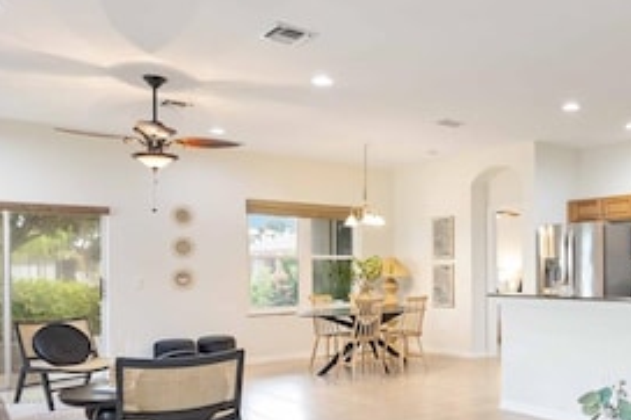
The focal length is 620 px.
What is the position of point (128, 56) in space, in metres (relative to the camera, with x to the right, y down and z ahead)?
(-1.26, -1.07, 4.96)

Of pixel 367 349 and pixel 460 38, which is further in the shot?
pixel 367 349

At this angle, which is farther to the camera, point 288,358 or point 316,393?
point 288,358

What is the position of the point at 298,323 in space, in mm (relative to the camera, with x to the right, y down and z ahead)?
(-192, 1613, 8787)

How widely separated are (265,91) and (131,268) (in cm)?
326

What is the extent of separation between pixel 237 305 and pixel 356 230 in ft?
7.05

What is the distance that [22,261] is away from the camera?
7452mm

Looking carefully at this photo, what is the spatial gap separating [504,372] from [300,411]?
6.01ft

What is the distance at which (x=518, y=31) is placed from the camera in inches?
156

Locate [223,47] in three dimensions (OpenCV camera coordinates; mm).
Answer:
(-572, -1096, 4629)

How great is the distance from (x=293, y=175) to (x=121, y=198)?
2.19 meters

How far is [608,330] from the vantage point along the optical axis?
427 cm

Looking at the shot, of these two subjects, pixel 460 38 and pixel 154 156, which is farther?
pixel 154 156

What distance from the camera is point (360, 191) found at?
9.38 meters

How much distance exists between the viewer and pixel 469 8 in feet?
12.1

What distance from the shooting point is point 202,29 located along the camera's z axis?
432 cm

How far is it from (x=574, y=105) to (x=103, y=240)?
5.47 meters

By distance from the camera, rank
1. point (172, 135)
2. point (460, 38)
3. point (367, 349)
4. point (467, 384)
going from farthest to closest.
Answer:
point (367, 349), point (467, 384), point (172, 135), point (460, 38)

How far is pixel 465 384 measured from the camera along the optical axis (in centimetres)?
629

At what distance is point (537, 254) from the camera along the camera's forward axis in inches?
282

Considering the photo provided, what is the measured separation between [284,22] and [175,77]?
154 cm

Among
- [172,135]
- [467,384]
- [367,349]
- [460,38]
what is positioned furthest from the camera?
[367,349]

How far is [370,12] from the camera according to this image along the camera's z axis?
3.86 metres
